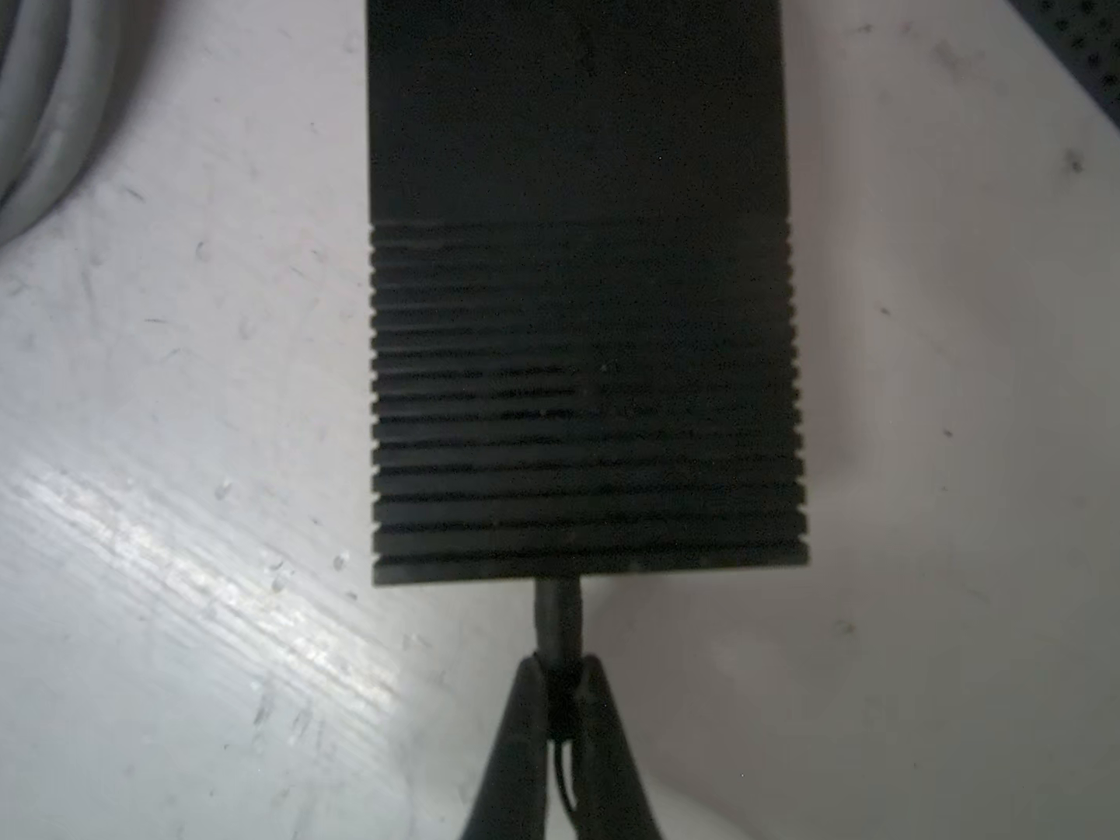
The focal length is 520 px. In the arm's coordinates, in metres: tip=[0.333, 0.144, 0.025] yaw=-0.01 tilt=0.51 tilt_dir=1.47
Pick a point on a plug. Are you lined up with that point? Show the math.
Plug: pixel (560, 617)
Going straight down, the gripper lands at: (551, 646)
Error right in the image ≈ 0.000 m
Error up in the image ≈ 0.014 m
Image right, in the arm's axes = (cos(yaw), sin(yaw)) = (cos(-0.01), sin(-0.01)) = (1.000, -0.010)
Image up, in the arm's axes = (-sin(yaw), cos(yaw)) = (0.010, 1.000)
Move = error right · image right + error up · image up = 0.000 · (1.000, -0.010) + 0.014 · (0.010, 1.000) = (0.000, 0.014) m
New position = tip + move = (0.333, 0.144) + (0.000, 0.014) = (0.333, 0.158) m
Distance to move = √(0.000² + 0.014²) = 0.014 m
Lined up (within 0.02 m)? 0.014 < 0.02, so yes
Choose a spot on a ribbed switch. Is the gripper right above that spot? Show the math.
Ribbed switch: pixel (584, 329)
Going straight down, the gripper lands at: (551, 646)
Error right in the image ≈ 0.003 m
Error up in the image ≈ 0.057 m
Image right, in the arm's axes = (cos(yaw), sin(yaw)) = (cos(-0.01), sin(-0.01)) = (1.000, -0.010)
Image up, in the arm's axes = (-sin(yaw), cos(yaw)) = (0.010, 1.000)
Move = error right · image right + error up · image up = 0.003 · (1.000, -0.010) + 0.057 · (0.010, 1.000) = (0.004, 0.057) m
New position = tip + move = (0.333, 0.144) + (0.004, 0.057) = (0.337, 0.201) m
Distance to move = √(0.004² + 0.057²) = 0.057 m
Lined up (within 0.02 m)? 0.057 ≥ 0.02, so no
